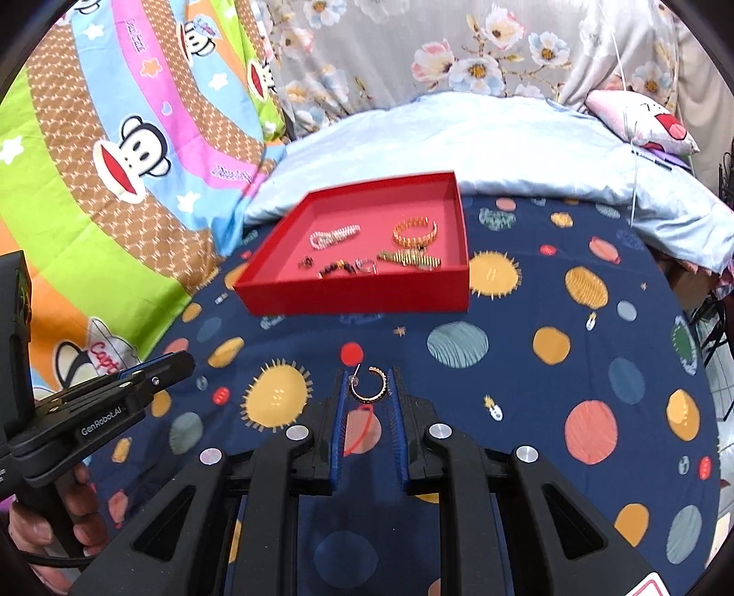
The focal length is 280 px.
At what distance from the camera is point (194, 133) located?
0.532m

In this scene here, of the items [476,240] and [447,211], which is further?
[447,211]

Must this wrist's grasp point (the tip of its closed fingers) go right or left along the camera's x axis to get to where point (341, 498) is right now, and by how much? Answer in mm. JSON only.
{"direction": "left", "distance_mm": 20}

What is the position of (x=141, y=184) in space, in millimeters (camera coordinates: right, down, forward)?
(-460, -253, 398)

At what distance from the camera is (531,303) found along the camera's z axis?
0.765 ft

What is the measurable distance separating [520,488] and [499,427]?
0.129m

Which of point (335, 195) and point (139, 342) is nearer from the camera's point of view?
point (139, 342)

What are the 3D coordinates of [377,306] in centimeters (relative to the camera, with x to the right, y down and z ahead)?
(0.8, -0.2, 26.1)

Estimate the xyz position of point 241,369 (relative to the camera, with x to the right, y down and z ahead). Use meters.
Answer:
(-0.128, 0.061, 0.264)

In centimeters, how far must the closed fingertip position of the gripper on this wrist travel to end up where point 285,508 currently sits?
8.1

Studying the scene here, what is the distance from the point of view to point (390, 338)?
243mm

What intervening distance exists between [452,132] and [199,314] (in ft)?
2.258

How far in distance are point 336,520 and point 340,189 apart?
43.4 cm

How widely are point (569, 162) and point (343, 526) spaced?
2.045 feet

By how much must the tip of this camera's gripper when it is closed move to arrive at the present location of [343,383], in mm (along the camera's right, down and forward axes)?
(-11, -7, -19)

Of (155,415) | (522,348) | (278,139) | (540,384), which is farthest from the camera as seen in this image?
(278,139)

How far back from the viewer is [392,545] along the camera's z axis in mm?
129

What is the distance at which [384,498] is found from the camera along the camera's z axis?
0.155 m

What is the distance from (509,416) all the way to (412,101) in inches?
46.90

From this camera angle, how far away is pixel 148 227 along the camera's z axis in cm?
39.2

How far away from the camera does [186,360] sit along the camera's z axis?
164mm

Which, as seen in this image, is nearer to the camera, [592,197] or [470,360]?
[470,360]

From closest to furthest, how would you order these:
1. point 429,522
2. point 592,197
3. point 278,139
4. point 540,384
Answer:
point 429,522
point 540,384
point 592,197
point 278,139

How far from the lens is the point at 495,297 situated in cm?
24.8

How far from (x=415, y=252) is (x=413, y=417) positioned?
0.259 metres

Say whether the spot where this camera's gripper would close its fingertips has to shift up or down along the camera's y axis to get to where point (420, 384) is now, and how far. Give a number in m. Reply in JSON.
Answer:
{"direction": "down", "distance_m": 0.021}

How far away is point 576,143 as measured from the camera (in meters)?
0.473
